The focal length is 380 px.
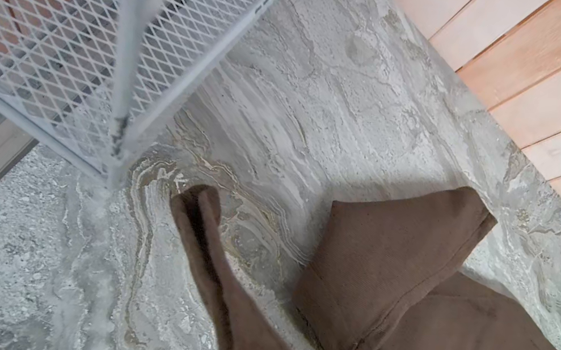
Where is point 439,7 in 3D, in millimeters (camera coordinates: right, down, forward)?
(175, -168, 417)

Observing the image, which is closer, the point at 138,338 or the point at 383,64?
the point at 138,338

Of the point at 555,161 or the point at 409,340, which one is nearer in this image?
the point at 409,340

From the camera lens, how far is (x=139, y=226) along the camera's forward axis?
0.28 meters

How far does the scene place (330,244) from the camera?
30.3cm

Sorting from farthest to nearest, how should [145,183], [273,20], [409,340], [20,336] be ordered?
[273,20]
[409,340]
[145,183]
[20,336]

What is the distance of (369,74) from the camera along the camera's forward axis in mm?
390

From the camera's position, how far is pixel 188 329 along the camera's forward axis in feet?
0.90

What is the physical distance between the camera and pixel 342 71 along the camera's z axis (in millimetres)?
378

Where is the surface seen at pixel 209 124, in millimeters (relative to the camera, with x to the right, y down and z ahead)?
(-52, -34, 320)

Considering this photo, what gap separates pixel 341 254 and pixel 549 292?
1.005 ft

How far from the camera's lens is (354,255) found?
0.30 meters

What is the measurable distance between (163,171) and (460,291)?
11.38 inches

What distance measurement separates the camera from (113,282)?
0.27 metres

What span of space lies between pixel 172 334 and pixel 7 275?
9.9 centimetres

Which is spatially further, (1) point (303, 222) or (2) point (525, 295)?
(2) point (525, 295)

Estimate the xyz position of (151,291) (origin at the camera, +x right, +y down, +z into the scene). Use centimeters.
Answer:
(-8.7, 7.7, 27.5)

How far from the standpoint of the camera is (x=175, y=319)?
274mm

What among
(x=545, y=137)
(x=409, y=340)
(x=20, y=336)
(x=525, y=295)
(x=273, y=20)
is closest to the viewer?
(x=20, y=336)

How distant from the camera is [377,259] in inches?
11.93

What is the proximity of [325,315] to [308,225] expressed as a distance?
0.07 m

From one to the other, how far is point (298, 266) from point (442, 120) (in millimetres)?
230
